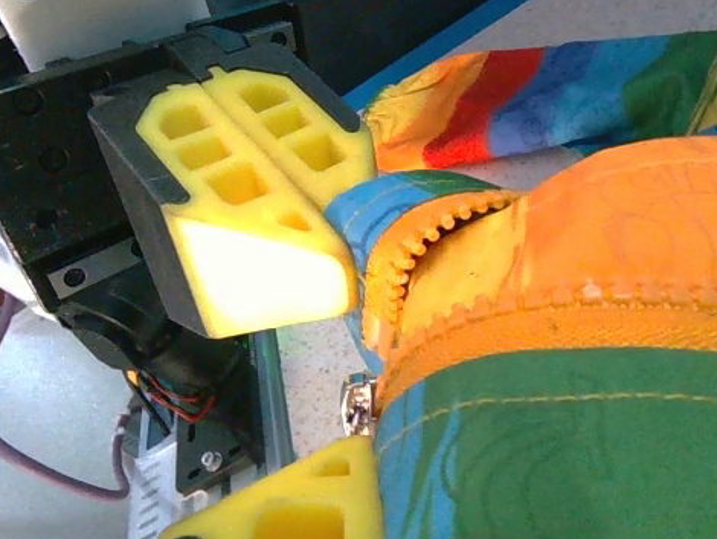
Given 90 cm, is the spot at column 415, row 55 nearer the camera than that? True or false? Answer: True
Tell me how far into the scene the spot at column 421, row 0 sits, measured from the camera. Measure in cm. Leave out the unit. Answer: 65.3
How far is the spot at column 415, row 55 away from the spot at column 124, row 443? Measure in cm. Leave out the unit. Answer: 49.6
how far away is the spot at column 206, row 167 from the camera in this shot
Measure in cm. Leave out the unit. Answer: 12.4
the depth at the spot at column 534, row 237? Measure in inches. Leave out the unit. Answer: 3.2
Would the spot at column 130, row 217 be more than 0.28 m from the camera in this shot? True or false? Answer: False
